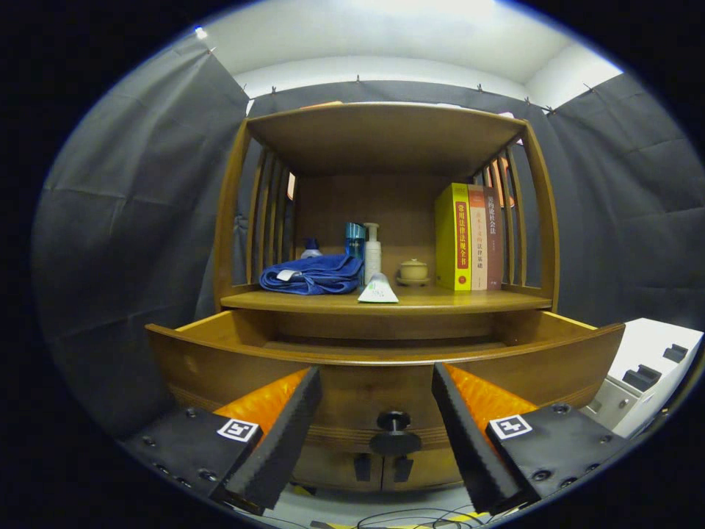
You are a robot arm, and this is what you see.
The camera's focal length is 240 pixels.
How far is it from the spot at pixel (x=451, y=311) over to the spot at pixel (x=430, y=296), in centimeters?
10.5 cm.

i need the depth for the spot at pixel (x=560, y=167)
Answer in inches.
30.9 in.

